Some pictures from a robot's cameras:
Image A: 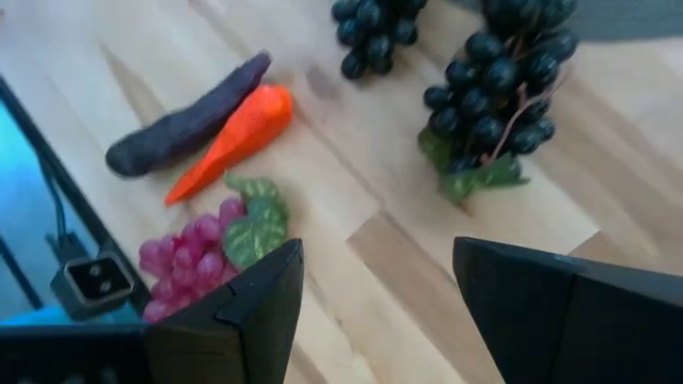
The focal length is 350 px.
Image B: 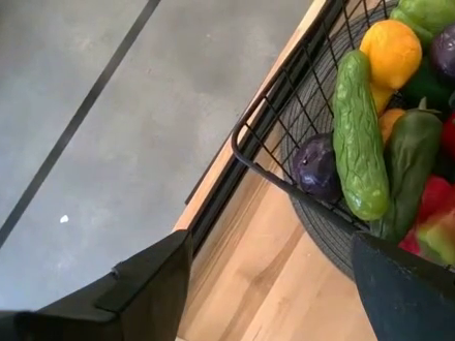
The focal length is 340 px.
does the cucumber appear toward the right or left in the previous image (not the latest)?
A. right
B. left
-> B
